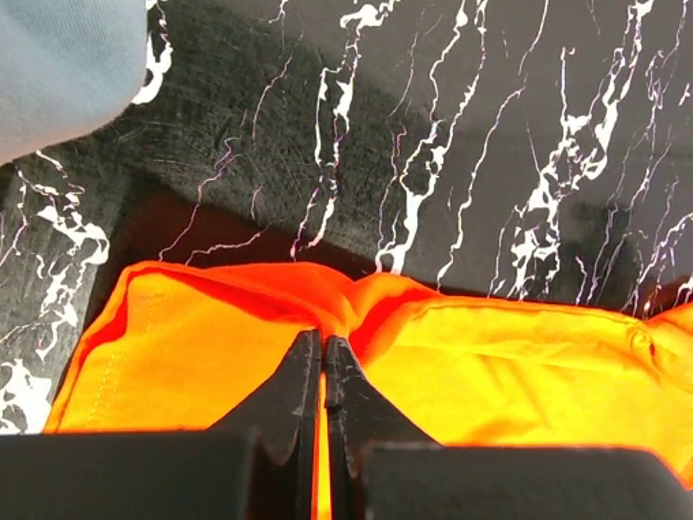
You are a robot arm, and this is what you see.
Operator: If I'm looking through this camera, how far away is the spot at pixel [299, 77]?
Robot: 242 mm
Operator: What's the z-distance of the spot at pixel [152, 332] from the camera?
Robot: 231 mm
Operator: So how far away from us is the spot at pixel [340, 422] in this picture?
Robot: 84 mm
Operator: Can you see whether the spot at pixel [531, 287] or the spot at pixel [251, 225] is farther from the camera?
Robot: the spot at pixel [531, 287]
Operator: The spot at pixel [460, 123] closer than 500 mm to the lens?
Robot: yes
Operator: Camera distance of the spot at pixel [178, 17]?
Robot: 211 mm
